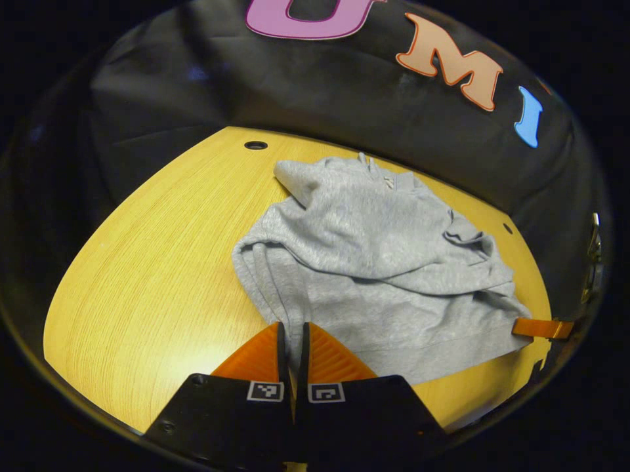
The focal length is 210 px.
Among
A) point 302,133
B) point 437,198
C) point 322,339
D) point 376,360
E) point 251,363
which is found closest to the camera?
point 251,363

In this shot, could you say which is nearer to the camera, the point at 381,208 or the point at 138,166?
the point at 381,208

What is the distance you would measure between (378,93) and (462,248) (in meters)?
0.409

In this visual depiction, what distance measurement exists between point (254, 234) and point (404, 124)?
474 millimetres

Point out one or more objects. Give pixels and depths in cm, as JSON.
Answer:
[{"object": "grey sweatshirt", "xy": [370, 261], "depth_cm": 22.1}, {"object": "yellow wooden table", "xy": [153, 294], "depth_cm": 16.5}]

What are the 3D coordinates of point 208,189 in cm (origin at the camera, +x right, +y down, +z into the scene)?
(-16.8, -8.6, 29.6)

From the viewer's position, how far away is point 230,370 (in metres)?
0.075

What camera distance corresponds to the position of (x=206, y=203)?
0.899ft

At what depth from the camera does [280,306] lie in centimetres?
16.5

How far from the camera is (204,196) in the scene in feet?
0.928

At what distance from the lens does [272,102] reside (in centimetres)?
38.4

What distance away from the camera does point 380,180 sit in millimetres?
390

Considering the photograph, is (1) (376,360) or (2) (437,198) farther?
(2) (437,198)

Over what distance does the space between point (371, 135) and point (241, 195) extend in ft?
1.237

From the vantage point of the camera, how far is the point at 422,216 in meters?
0.303

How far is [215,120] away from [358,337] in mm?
580

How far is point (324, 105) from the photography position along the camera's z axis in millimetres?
394

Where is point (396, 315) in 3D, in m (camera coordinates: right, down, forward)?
(0.084, 0.091, 0.190)
